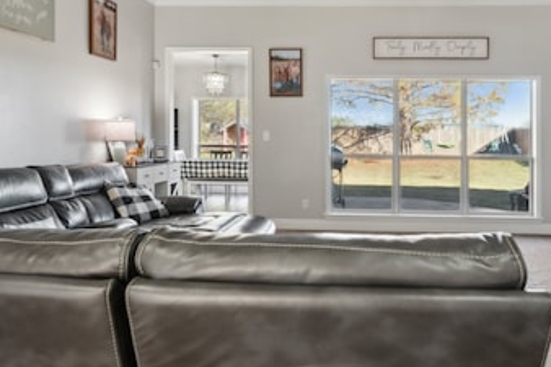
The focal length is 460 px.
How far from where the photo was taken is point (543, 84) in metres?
5.09

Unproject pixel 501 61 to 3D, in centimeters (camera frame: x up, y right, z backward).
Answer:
(149, 276, -517)

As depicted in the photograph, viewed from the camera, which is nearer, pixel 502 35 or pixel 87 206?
pixel 87 206

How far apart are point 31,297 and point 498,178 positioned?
5374 mm

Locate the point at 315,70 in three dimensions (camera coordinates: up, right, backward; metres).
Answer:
(1.41, 0.52, -5.62)

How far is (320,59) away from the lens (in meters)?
5.59

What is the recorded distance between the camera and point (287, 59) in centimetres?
565

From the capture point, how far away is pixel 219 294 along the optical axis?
1.11 meters

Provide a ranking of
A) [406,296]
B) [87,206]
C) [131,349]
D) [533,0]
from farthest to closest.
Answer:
[533,0]
[87,206]
[131,349]
[406,296]

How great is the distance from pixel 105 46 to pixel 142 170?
1.32m

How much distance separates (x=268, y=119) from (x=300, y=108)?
44cm

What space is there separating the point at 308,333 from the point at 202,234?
0.40 meters

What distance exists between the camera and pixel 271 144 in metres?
5.83

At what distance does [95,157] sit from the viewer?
4.79 meters

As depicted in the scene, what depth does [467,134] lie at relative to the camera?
5.41 m

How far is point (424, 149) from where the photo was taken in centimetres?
555

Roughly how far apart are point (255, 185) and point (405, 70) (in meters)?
2.36

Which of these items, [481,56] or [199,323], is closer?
[199,323]

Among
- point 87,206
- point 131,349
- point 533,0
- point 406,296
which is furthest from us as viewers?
point 533,0

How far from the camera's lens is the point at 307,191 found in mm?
5782

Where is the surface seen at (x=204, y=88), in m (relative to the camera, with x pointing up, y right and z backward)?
(2.07, -1.47, -10.10)

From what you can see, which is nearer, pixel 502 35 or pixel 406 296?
pixel 406 296

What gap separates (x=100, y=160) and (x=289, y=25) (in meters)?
2.68
